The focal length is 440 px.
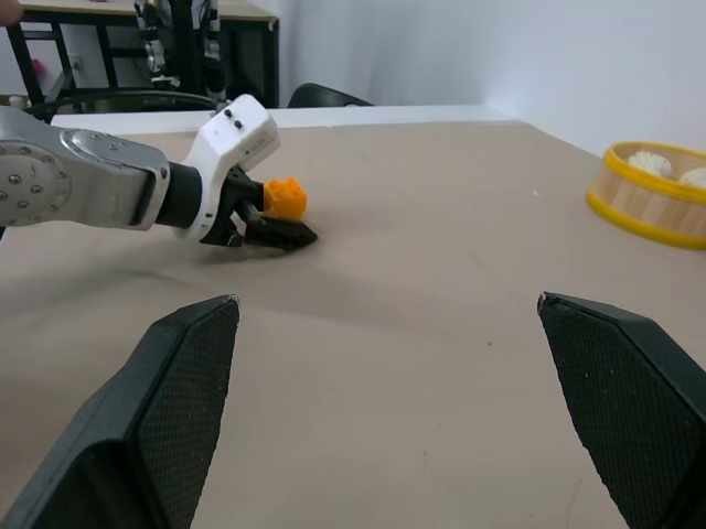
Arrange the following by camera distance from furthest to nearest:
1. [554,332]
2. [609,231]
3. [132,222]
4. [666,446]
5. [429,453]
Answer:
1. [609,231]
2. [132,222]
3. [429,453]
4. [554,332]
5. [666,446]

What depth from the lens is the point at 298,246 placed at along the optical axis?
0.38 metres

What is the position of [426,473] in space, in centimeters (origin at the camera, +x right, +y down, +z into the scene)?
(3.7, 10.4, 21.7)

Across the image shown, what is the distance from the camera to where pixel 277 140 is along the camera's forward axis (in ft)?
1.04

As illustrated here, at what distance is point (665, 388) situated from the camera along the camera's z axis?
63mm

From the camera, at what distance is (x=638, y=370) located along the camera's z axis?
6.8 centimetres

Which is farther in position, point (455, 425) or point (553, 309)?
point (455, 425)

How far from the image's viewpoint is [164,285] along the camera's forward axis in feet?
1.06

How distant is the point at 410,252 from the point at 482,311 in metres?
0.09

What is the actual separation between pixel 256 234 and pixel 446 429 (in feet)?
0.69

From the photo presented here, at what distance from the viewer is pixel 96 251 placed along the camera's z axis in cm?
34.9

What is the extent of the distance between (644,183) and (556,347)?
46.6cm

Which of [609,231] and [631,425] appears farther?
[609,231]

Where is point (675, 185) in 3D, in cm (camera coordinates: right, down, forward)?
(32.7, -8.1, 44.2)

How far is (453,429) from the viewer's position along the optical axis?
0.24m

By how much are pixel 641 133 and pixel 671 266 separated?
300 mm

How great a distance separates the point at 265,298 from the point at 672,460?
0.28m

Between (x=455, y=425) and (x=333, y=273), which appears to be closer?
(x=455, y=425)

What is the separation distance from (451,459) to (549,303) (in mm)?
157

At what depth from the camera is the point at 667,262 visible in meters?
0.41

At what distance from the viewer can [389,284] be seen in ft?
1.14

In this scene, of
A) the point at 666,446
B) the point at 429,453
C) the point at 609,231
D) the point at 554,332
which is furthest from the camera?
the point at 609,231

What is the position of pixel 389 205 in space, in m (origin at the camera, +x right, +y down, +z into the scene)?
(0.040, -0.064, 0.466)
